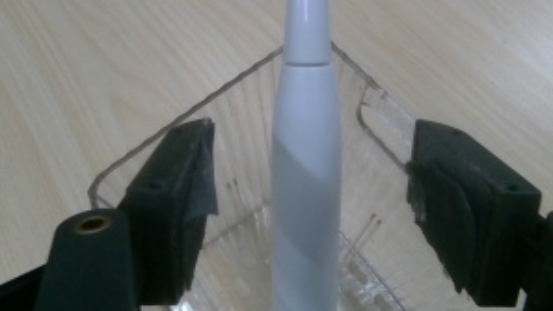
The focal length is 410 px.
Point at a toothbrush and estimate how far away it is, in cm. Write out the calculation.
Pixel: (306, 177)
Edge pixels: (274, 120), (339, 121)
Size in pixels = sqrt((339 - 274)**2 + (121 - 120)**2) = 65 px
True size ~ 2.0 cm
Distance = focal length * true size / size in pixels = 410 * 2.0 / 65 = 12.6 cm
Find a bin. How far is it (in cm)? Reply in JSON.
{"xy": [254, 112], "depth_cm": 14.7}
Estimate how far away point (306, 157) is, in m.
0.123
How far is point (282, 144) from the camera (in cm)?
12.7
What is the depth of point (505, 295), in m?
0.075
